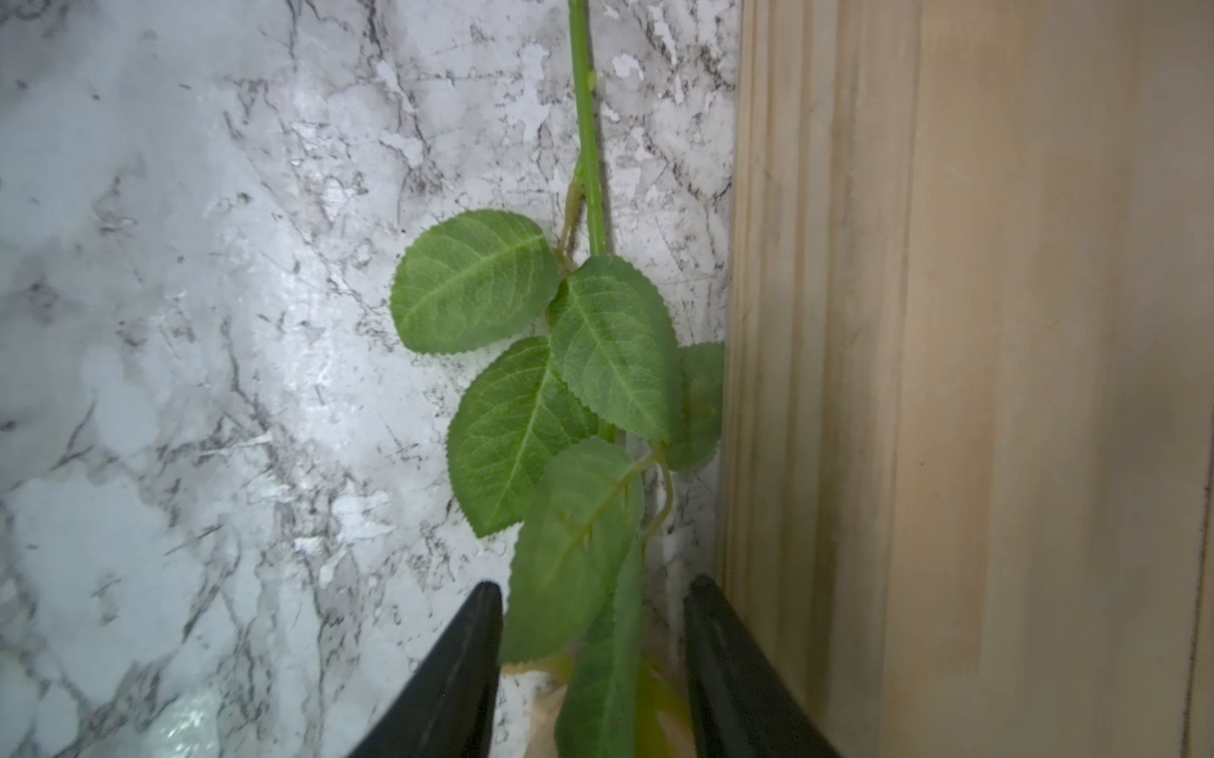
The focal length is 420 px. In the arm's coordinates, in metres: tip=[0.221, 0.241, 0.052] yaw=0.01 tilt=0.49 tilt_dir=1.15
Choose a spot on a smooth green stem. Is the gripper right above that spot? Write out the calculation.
Smooth green stem: at (596, 240)
Spot straight below the gripper: (593, 605)
Error right in the image ~ 0.008 m
Error up in the image ~ 0.087 m
Image right, in the arm's axes = (cos(yaw), sin(yaw)) = (cos(0.01), sin(0.01)) = (1.000, 0.010)
Image up, in the arm's axes = (-sin(yaw), cos(yaw)) = (-0.010, 1.000)
Move = error right * image right + error up * image up = 0.008 * (1.000, 0.010) + 0.087 * (-0.010, 1.000) = (0.007, 0.087) m
New position = tip + move = (0.221, 0.241) + (0.007, 0.087) = (0.228, 0.328) m
Distance to move = sqrt(0.007**2 + 0.087**2) = 0.087 m
Lined up (within 0.02 m)? 0.087 >= 0.02, so no
